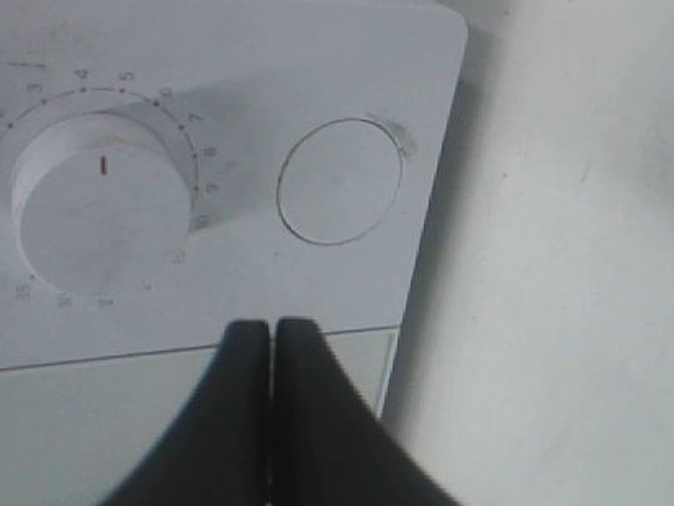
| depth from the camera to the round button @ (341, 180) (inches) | 8.2 |
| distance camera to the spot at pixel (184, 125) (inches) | 7.2 |
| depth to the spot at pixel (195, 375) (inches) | 8.7 |
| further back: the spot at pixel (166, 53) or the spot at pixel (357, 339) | spot at pixel (357, 339) |
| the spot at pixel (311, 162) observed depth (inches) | 8.0 |
